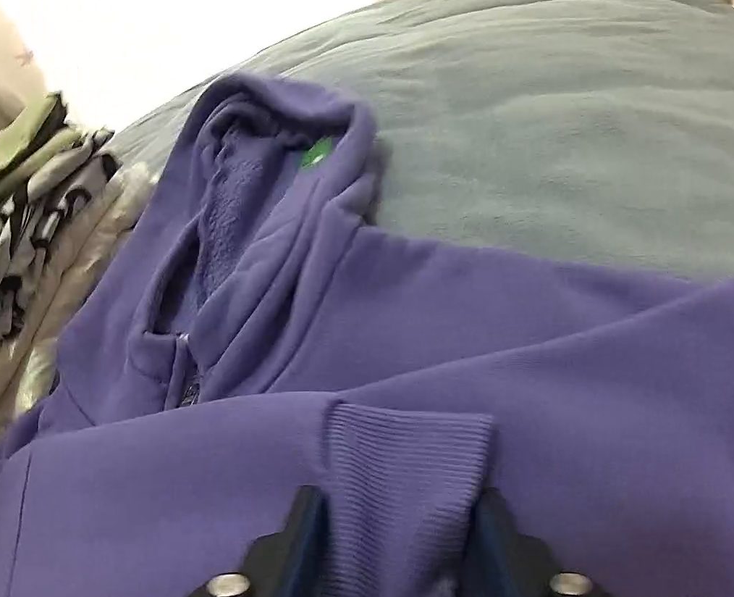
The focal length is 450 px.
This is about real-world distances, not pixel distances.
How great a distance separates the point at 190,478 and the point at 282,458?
0.038 m

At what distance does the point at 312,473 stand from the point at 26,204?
1.160 ft

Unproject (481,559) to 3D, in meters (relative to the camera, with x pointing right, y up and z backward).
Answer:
(0.026, -0.058, -0.085)

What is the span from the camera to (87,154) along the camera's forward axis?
35.8cm

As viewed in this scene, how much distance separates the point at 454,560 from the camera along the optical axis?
3.68 inches

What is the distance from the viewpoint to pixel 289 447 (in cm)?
12.7

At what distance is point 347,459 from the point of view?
0.383 feet

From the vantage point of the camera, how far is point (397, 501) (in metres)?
0.105

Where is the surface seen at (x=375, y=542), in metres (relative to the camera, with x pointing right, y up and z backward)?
(0.002, -0.061, -0.100)

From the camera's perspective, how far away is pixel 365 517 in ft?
0.343

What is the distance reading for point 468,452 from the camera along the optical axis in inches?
4.26

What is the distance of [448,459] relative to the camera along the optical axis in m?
0.109

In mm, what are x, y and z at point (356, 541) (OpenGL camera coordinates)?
(-3, -61, -100)

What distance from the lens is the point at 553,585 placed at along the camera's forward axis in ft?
0.217
